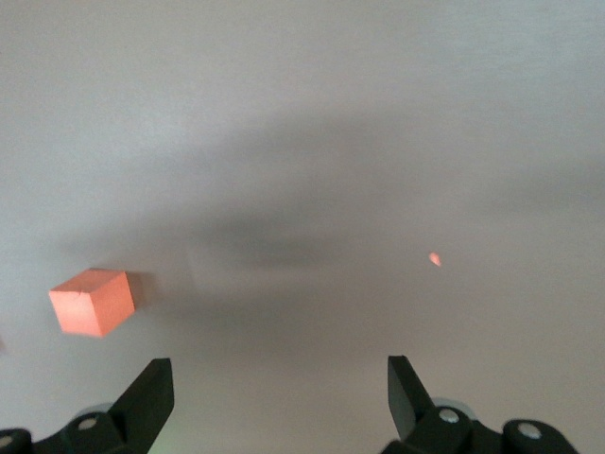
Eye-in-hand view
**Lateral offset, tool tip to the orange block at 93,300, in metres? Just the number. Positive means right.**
-0.233

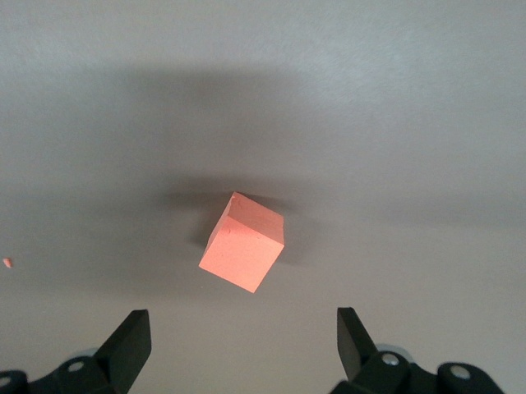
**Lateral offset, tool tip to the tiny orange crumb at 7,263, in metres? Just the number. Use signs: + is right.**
-0.295

